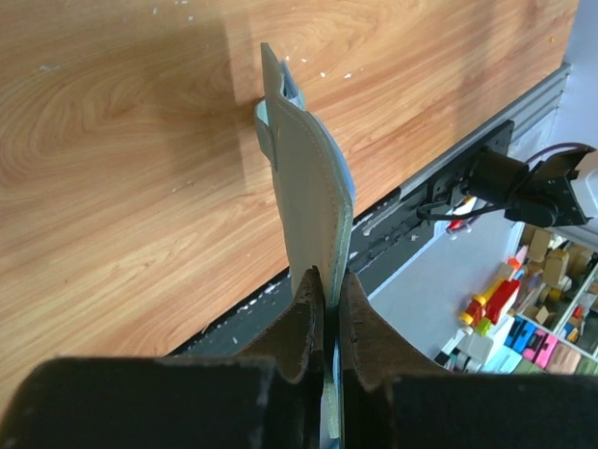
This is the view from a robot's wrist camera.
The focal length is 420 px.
The depth of the card holder located at (x=309, y=177) is 5.1 in.
Between the spot at pixel (x=481, y=190) and the spot at pixel (x=271, y=275), the one more in the foreground is the spot at pixel (x=271, y=275).
Comparing how far the spot at pixel (x=115, y=123) and the spot at pixel (x=77, y=428) are from the camera, the farther is the spot at pixel (x=115, y=123).
The depth of the spot at pixel (x=209, y=17) is 8.5 in.
The estimated depth of the spot at pixel (x=185, y=28) from the camera is 8.3 in.
In this image, the depth of the spot at pixel (x=13, y=278) is roughly 8.3 in.
The spot at pixel (x=115, y=123) lies at a distance from the card holder located at (x=309, y=177) of about 5.0 in.
